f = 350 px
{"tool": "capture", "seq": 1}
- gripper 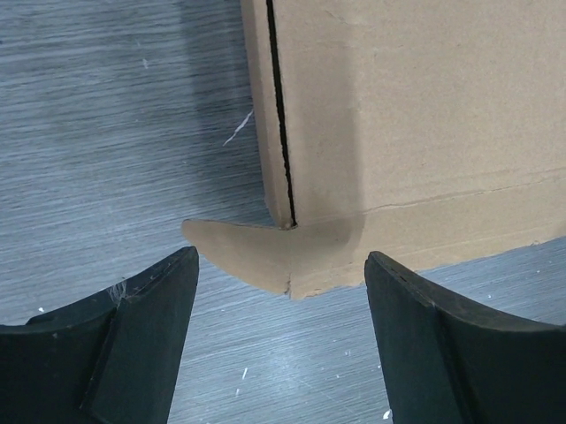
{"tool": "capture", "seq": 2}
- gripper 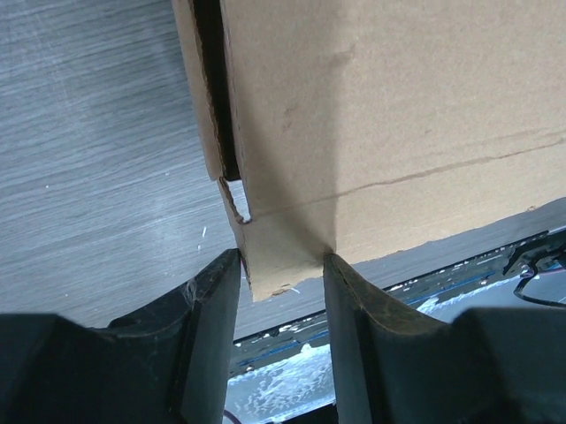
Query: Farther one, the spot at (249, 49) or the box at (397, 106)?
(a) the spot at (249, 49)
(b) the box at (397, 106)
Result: (b) the box at (397, 106)
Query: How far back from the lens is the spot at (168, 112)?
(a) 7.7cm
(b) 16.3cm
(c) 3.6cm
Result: (b) 16.3cm
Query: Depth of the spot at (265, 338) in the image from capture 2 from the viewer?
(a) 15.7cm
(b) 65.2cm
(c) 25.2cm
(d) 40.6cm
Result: (d) 40.6cm
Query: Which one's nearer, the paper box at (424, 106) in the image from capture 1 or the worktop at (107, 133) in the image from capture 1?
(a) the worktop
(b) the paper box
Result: (b) the paper box
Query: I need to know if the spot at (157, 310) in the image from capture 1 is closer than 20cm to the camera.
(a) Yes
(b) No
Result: (a) Yes
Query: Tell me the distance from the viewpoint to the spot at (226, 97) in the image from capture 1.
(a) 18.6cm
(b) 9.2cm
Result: (a) 18.6cm
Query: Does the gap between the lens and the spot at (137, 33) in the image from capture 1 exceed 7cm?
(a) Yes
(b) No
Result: (a) Yes
